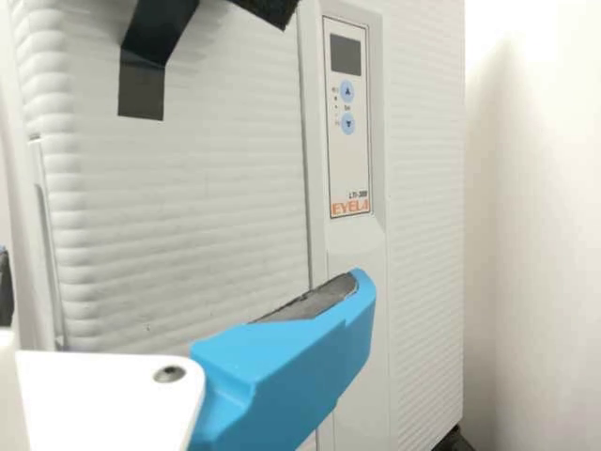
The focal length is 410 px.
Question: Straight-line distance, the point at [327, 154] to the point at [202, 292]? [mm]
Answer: approximately 101 mm

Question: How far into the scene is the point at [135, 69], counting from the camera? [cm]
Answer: approximately 16.0 cm

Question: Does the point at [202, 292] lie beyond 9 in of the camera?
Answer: no

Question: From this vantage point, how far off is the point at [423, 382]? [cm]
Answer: approximately 30.9 cm

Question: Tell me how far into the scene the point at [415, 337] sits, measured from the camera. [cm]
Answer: approximately 29.7 cm

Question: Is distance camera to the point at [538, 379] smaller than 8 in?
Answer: no

